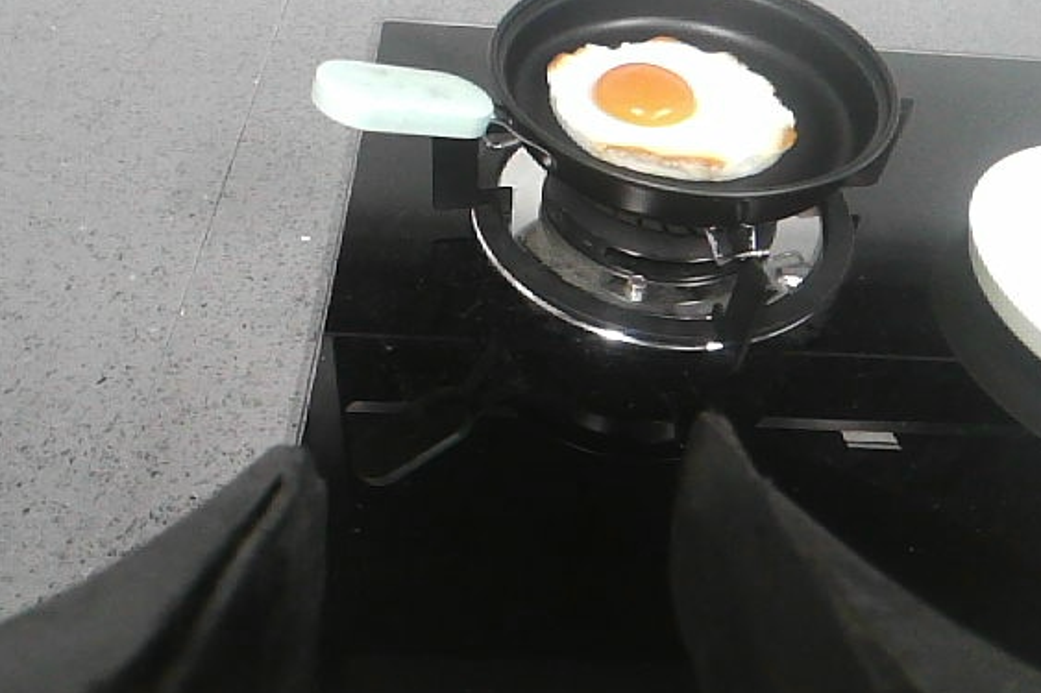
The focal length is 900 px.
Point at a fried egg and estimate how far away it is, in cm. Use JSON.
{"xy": [662, 108], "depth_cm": 36.9}
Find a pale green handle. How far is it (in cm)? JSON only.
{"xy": [379, 98], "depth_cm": 29.7}
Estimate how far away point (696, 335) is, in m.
0.372
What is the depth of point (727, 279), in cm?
38.3
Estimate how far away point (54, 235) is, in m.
0.407
